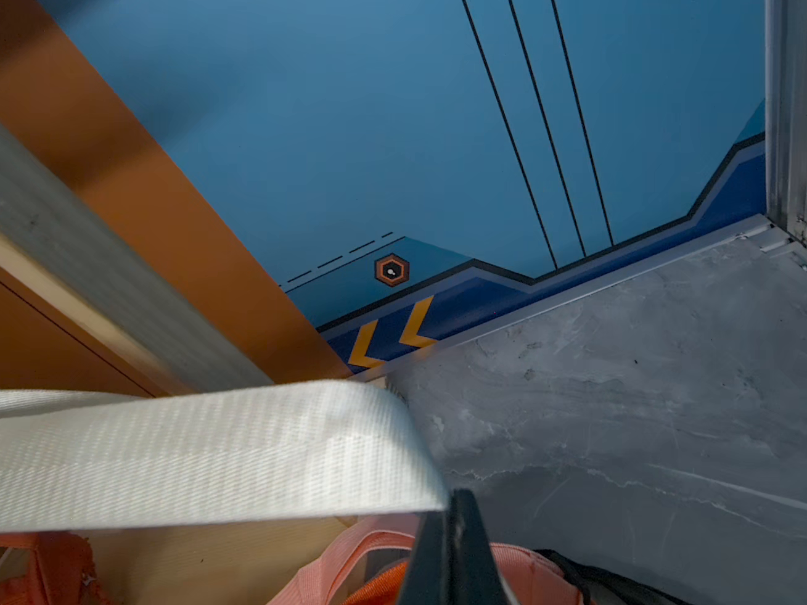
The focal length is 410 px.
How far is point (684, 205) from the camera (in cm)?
49.3
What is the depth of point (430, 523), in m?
0.081
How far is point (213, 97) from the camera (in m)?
0.393
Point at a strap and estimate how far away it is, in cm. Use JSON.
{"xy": [314, 448], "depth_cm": 10.8}
